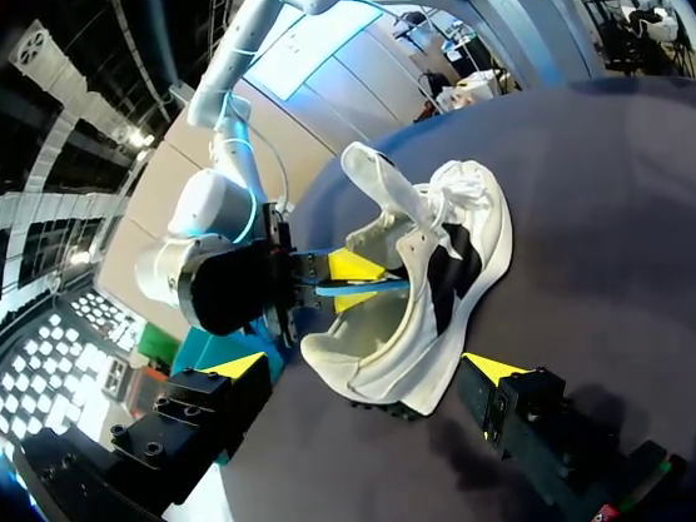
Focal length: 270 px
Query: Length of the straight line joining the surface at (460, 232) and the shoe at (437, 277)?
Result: 2.1 inches.
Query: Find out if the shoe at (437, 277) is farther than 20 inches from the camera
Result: Nope.
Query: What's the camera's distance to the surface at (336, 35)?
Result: 56.5 inches.
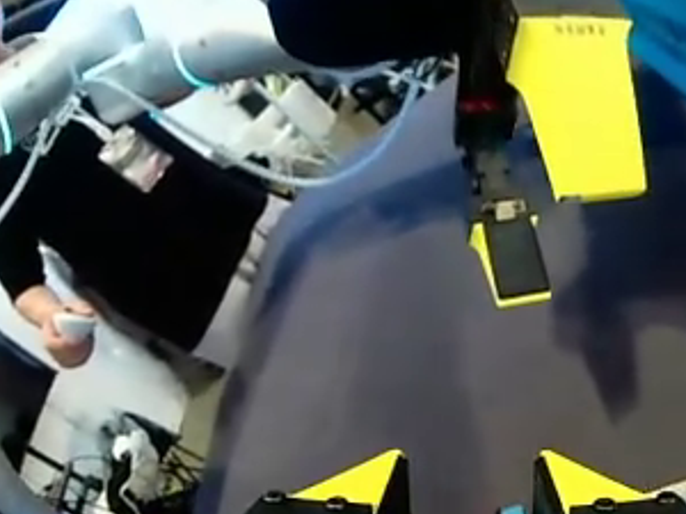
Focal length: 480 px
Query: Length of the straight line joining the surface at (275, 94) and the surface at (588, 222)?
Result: 179.9 inches.
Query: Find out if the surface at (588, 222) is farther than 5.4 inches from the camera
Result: Yep.
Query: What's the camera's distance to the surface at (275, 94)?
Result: 177.8 inches.
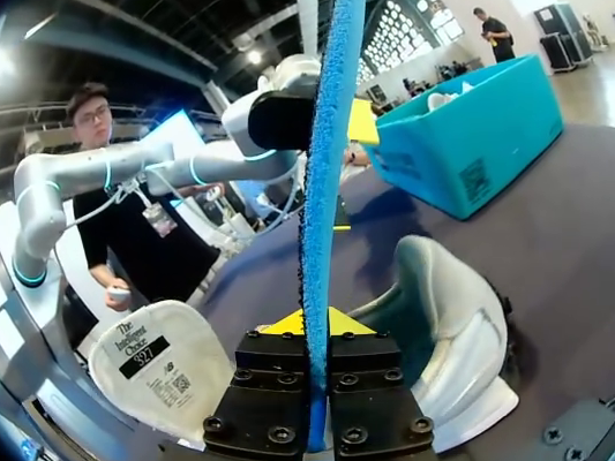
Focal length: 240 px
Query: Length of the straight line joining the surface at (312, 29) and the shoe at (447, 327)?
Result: 303.5 inches.
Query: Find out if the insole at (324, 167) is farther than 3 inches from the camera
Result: Nope.
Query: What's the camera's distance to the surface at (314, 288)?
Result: 2.8 inches.
